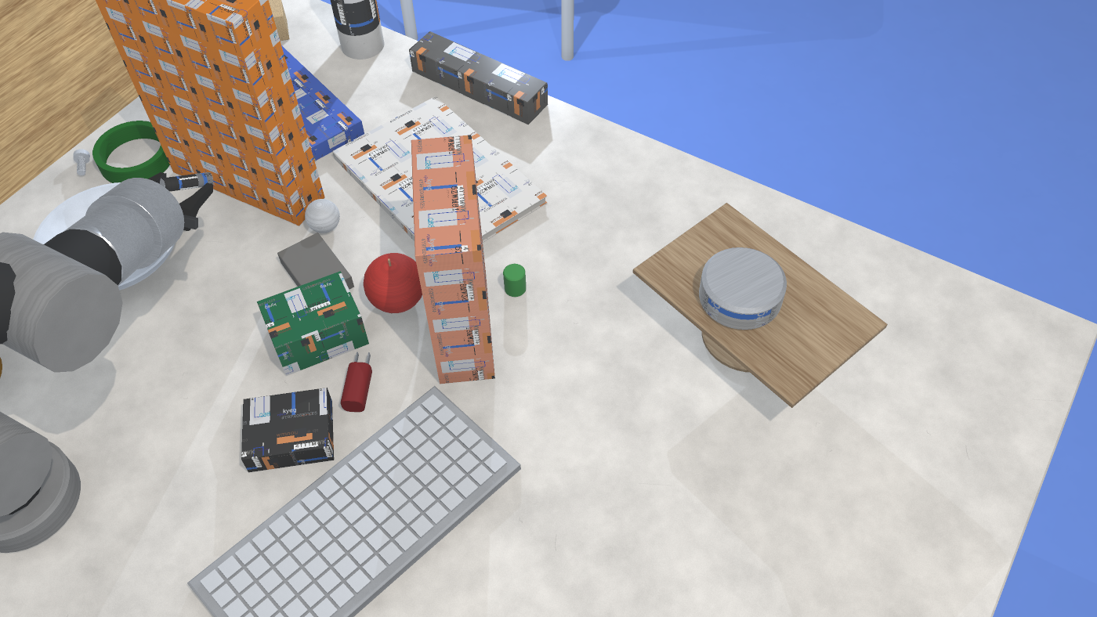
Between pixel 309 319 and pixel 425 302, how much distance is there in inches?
6.74

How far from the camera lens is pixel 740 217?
42.99 inches

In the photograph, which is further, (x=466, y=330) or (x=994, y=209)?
(x=994, y=209)

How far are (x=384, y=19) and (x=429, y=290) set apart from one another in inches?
66.20

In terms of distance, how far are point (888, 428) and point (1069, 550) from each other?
2.649ft

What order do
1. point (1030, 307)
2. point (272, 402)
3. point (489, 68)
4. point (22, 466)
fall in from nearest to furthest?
point (22, 466), point (272, 402), point (1030, 307), point (489, 68)

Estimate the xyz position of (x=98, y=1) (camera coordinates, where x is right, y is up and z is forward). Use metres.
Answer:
(-0.470, 0.321, 1.037)

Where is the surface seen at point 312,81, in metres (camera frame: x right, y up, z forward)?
(-0.311, 0.299, 1.306)

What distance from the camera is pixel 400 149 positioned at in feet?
4.085

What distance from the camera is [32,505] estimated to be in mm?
938

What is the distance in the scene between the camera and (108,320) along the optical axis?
0.799 meters

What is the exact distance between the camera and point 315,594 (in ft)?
2.957

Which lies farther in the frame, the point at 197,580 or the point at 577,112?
the point at 577,112

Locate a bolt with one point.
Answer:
(81, 160)

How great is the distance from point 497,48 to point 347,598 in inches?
67.18

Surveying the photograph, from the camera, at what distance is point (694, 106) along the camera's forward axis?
2228mm

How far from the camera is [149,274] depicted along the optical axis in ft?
3.645

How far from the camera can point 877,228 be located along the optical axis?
6.586 feet

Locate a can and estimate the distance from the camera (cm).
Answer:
(742,288), 98.9 cm
